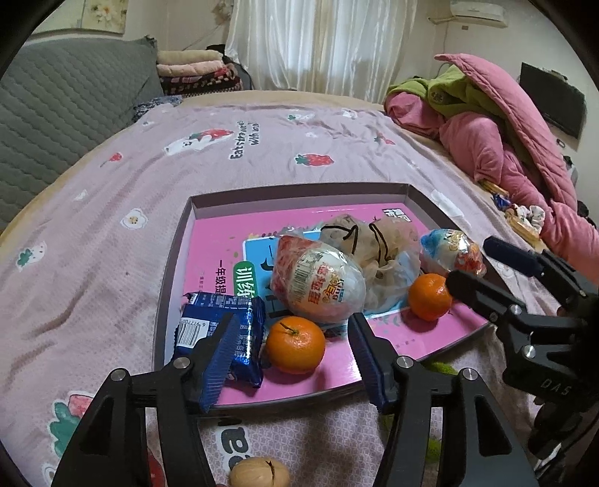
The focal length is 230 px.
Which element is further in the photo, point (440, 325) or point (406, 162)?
point (406, 162)

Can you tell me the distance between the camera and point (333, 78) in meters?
2.07

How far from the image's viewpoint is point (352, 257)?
171 millimetres

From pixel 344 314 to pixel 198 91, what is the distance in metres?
1.89

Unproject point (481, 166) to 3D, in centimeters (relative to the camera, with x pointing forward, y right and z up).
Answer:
(44.1, 50.3, 24.4)

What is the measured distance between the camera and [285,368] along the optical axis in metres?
0.13

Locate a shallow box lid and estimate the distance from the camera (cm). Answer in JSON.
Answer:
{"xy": [176, 255], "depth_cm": 18.9}

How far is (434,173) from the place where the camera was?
0.43 m

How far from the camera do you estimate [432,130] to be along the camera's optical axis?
0.69 m

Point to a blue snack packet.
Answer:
(217, 315)

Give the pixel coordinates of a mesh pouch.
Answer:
(373, 239)

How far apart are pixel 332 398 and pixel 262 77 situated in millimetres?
2746

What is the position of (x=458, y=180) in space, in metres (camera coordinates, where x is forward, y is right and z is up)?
(0.396, 0.358, 0.167)

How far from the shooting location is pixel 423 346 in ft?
0.50

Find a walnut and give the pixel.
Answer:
(258, 473)

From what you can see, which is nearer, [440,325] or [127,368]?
[127,368]

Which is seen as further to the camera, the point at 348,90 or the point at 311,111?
the point at 348,90

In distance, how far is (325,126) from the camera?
0.57 metres

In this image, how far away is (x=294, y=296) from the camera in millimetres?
144

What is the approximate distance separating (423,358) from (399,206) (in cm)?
23.6

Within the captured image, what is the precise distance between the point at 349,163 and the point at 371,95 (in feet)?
9.11
